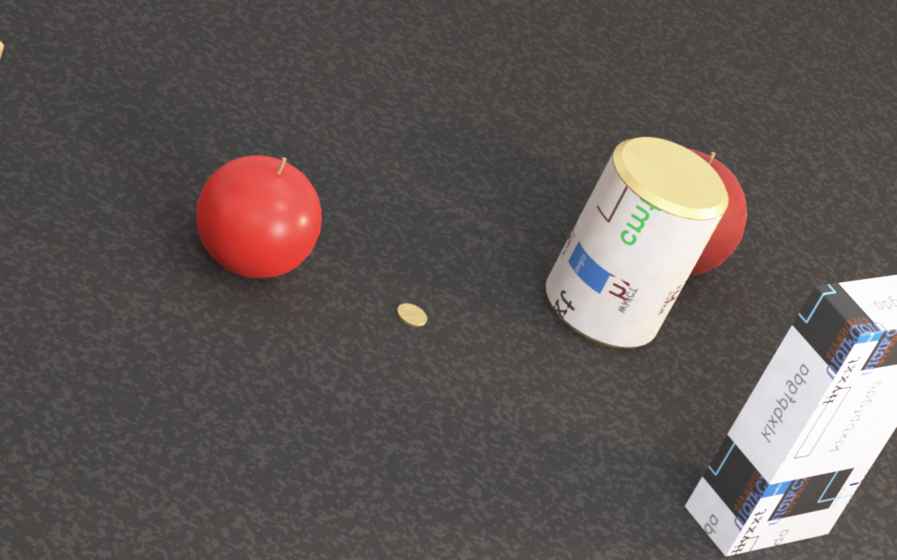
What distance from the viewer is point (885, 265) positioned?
1.918 metres

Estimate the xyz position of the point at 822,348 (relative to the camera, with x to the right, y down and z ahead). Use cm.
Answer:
(19.9, 3.7, 153.3)

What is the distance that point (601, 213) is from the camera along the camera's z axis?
168.2 centimetres

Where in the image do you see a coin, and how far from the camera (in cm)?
[411,315], 166.5 cm

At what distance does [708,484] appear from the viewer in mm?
1609

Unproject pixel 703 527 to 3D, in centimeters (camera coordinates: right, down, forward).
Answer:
(14.3, 13.9, 161.6)

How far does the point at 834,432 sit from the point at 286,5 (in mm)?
516

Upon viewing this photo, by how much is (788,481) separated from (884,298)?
0.117 m

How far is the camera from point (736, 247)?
5.891 ft

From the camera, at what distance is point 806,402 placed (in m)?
1.546

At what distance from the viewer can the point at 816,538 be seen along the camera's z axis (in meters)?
1.651

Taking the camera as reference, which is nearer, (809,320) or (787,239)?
(809,320)

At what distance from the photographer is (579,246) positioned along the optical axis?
1.700m

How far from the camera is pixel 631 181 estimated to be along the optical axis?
166.3cm

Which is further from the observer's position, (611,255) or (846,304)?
(611,255)

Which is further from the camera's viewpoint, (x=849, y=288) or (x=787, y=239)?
(x=787, y=239)

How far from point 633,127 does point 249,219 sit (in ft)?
1.371

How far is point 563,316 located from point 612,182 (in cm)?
9.4
